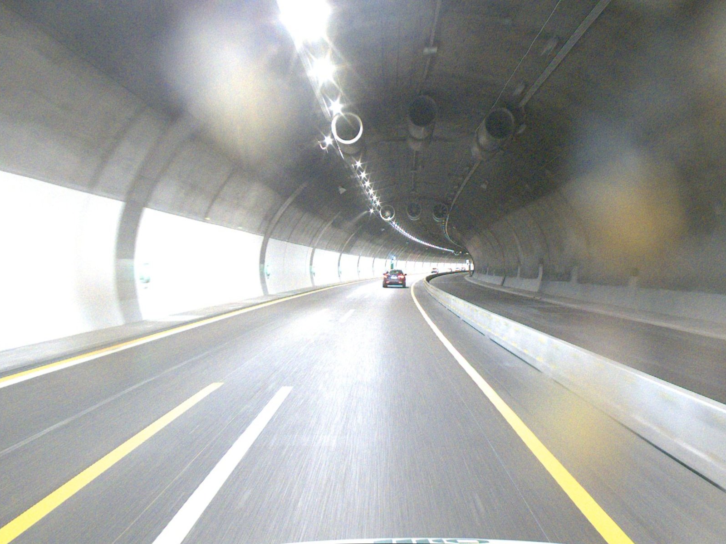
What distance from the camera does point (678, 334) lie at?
17020 mm

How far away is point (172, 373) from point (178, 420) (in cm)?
346

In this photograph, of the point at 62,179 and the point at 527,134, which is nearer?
the point at 62,179

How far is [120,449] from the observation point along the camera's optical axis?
616cm

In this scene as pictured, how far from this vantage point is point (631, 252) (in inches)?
1162

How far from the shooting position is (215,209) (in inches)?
1086

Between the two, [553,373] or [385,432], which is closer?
[385,432]

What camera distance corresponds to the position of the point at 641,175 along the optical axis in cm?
2535

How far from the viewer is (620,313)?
25632mm

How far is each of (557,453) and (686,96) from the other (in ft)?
51.1

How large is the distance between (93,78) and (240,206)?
55.6ft

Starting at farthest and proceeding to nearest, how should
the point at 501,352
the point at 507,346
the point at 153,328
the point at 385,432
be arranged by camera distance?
1. the point at 153,328
2. the point at 507,346
3. the point at 501,352
4. the point at 385,432

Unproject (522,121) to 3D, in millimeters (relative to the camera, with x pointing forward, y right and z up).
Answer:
(29979, 6596, 5913)

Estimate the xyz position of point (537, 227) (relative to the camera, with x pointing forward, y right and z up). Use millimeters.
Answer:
(47384, 11356, 2771)

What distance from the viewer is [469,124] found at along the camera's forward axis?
33.9 meters

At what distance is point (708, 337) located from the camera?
16580 mm

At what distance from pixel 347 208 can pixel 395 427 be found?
54.8m

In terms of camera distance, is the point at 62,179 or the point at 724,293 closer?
the point at 62,179

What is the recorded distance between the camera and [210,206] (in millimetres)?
26786

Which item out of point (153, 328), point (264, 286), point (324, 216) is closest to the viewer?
point (153, 328)

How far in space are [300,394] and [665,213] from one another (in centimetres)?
2020

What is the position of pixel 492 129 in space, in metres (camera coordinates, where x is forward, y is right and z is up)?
(30.25, 5.39, 5.65)

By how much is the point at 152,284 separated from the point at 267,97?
643 centimetres
